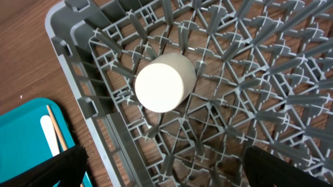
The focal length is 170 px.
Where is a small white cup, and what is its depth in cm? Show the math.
Pixel: (164, 82)
Edge pixels: (147, 64), (183, 100)
Span in pixels = sqrt((183 - 147)^2 + (100 - 64)^2) = 51 px
Real span ≈ 5.6 cm
Depth = focal length * real span / span in pixels = 170 * 5.6 / 51 = 18.7 cm
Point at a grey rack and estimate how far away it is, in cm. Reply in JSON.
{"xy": [270, 78], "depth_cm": 27.3}
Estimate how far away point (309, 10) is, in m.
0.211
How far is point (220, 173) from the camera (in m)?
0.277
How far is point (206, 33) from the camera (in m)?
0.292
